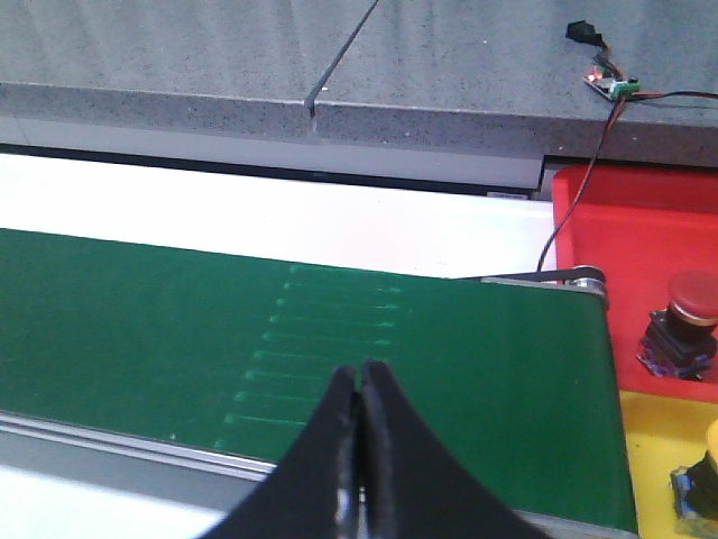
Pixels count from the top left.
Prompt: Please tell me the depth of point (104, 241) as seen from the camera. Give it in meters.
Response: It's about 0.422 meters away.

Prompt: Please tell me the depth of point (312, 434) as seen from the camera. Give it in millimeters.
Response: Its depth is about 86 millimeters.

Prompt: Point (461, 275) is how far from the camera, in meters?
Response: Estimated at 0.476 meters.

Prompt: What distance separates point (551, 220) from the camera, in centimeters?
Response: It's 52.3 centimeters away.

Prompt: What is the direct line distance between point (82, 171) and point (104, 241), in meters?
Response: Estimated: 0.261 meters.

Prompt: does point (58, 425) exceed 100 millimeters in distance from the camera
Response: yes

